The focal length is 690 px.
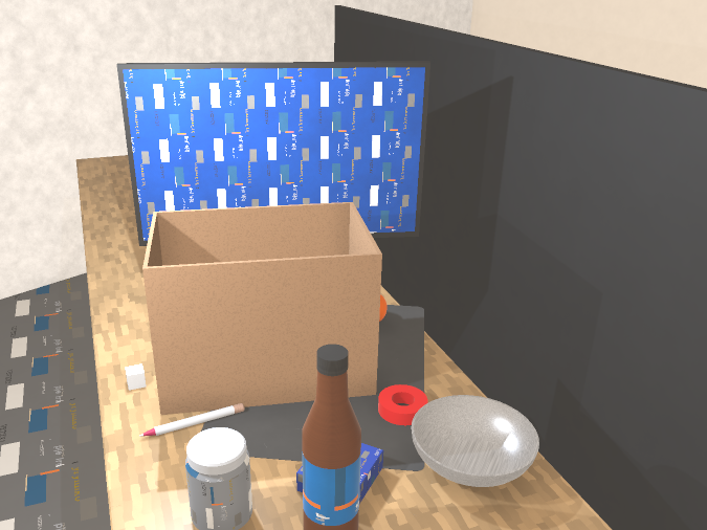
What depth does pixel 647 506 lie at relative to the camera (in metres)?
1.13

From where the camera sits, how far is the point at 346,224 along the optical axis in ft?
3.51

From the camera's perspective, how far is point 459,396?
2.960ft

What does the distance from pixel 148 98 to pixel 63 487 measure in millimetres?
1268

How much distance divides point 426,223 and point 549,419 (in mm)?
593

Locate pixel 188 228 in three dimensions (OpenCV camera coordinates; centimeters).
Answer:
(-24.8, -5.4, 102.3)

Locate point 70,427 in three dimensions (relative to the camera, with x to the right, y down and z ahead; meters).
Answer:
(-0.893, 0.514, 2.136)

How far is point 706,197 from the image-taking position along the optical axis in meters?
0.94

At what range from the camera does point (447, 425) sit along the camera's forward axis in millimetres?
896

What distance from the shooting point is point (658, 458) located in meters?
1.09

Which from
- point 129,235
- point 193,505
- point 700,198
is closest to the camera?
point 193,505

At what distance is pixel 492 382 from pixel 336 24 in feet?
4.00

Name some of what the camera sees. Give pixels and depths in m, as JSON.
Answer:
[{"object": "cube", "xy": [135, 376], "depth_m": 0.968}, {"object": "marker", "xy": [194, 420], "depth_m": 0.899}, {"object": "monitor", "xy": [278, 137], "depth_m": 1.205}, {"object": "bottle", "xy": [331, 458], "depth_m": 0.664}]

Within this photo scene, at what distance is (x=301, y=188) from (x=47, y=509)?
1.23 m

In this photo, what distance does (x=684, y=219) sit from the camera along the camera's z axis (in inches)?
38.58

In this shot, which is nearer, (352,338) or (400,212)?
(352,338)

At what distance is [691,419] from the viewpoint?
1016 millimetres

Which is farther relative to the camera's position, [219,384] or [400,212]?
[400,212]
